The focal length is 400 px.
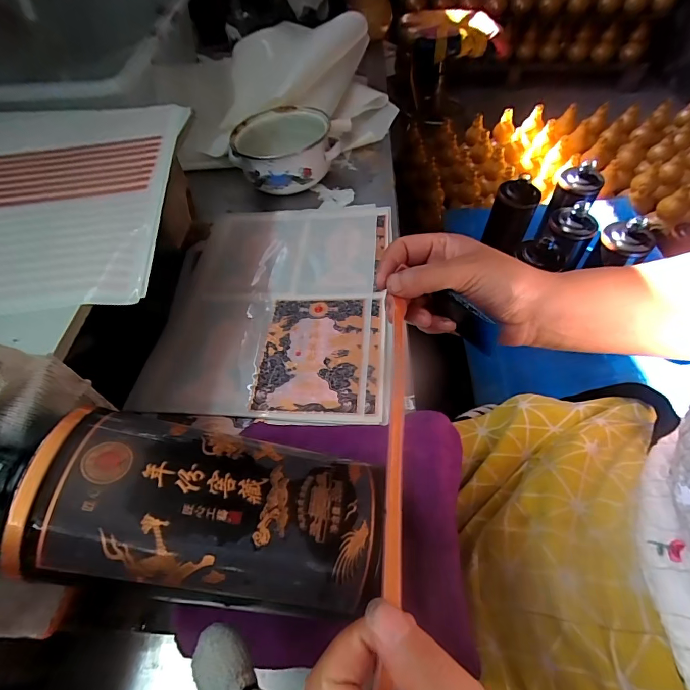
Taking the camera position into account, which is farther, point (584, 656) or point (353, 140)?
point (353, 140)

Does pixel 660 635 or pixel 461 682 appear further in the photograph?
pixel 660 635

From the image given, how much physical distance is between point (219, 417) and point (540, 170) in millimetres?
1271

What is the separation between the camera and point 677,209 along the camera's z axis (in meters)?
1.082

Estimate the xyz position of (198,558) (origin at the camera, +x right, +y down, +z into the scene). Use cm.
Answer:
(-6.3, 9.1, 17.0)

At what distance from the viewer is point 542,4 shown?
177.6 cm

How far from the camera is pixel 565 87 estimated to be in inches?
80.98

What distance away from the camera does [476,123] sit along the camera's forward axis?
1341 mm

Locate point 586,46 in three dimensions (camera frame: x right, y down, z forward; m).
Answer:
(1.102, -1.365, 1.816)

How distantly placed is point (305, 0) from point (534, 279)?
72.4cm

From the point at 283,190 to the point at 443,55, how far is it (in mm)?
1390

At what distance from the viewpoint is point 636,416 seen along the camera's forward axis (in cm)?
36.8

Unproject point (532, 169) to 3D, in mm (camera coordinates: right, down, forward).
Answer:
(578, -540, 1224)

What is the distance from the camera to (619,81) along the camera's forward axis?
6.424 feet

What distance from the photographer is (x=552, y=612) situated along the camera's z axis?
25.8cm

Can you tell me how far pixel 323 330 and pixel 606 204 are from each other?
920mm

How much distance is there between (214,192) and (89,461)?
0.493 m

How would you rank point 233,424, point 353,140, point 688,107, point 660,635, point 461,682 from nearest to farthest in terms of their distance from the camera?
point 461,682 → point 660,635 → point 233,424 → point 353,140 → point 688,107

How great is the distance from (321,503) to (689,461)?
190 mm

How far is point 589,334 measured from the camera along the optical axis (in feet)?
0.959

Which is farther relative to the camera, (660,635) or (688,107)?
(688,107)

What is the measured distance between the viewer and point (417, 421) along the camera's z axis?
0.295m

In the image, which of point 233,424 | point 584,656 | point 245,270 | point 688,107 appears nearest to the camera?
point 584,656
